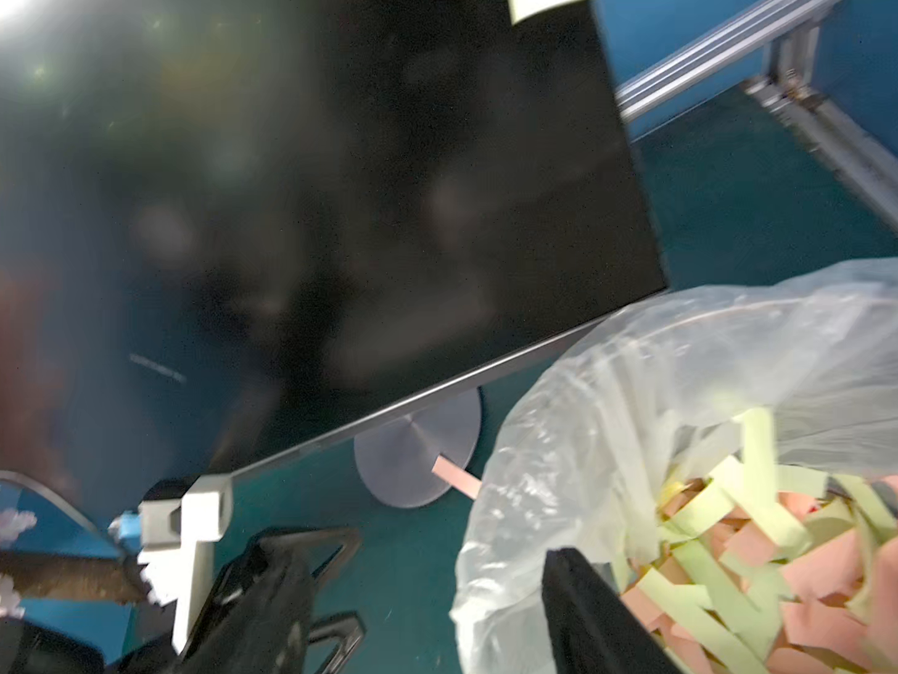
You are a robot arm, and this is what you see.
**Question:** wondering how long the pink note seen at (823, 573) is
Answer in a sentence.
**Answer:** The longest measurement of the pink note seen at (823, 573) is around 4.4 cm.

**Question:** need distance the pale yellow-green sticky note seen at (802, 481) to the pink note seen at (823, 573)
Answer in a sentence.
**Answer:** In the real scene, the pale yellow-green sticky note seen at (802, 481) and the pink note seen at (823, 573) are separated by 5.0 cm, point to point.

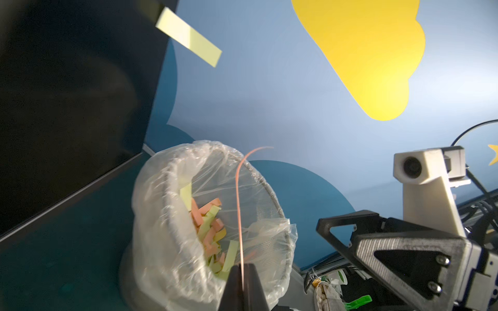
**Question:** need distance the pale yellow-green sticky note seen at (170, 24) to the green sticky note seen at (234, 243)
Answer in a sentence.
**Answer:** In the real scene, the pale yellow-green sticky note seen at (170, 24) and the green sticky note seen at (234, 243) are separated by 36.0 cm, point to point.

